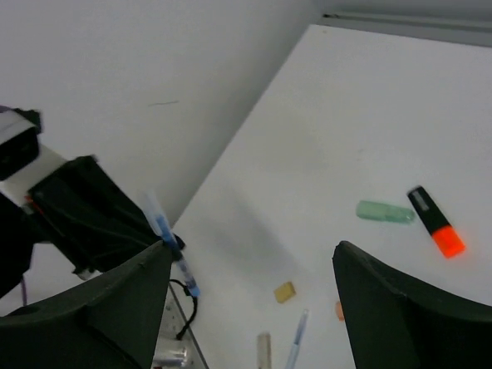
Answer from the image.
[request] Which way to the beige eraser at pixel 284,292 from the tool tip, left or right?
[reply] Right.
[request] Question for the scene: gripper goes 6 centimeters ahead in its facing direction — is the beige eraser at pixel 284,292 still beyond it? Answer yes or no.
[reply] Yes.
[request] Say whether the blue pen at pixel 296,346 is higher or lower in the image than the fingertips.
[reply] Lower.
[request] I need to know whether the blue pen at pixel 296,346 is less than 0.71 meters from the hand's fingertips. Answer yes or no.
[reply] Yes.
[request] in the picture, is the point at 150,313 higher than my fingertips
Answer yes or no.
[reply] No.
